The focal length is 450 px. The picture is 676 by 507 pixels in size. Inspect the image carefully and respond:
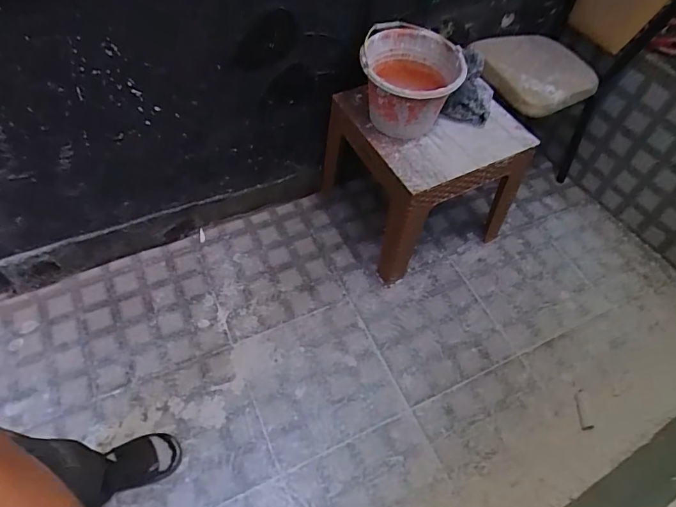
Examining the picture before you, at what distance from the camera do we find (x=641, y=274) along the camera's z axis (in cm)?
144.0

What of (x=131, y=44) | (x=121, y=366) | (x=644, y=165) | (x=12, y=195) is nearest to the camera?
(x=131, y=44)

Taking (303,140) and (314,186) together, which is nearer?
(303,140)

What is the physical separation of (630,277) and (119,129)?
1571 mm

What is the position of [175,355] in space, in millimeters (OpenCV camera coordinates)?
(-472, 298, 1292)

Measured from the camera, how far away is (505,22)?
127.2 centimetres

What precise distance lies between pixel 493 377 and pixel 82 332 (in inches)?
47.42

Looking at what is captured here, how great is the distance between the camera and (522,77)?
1197 mm

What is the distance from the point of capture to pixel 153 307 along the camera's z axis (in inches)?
53.91

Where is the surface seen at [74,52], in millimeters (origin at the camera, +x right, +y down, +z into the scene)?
(-537, -410, 907)

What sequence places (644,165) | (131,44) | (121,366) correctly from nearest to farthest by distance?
(131,44), (121,366), (644,165)

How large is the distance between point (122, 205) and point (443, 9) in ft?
3.361

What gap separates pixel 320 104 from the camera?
1.289 metres

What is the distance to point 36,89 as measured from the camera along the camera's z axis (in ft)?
3.072

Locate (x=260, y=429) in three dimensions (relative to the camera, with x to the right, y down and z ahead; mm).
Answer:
(-210, 476, 1204)

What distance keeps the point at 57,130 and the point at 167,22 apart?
379mm

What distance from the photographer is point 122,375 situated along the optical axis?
125.5 cm

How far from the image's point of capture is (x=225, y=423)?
120.9cm

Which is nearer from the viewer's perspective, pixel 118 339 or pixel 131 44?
pixel 131 44

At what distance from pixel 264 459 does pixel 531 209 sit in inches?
47.44

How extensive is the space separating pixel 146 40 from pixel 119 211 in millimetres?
545

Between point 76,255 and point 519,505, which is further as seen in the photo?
point 76,255

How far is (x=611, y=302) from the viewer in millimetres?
1402
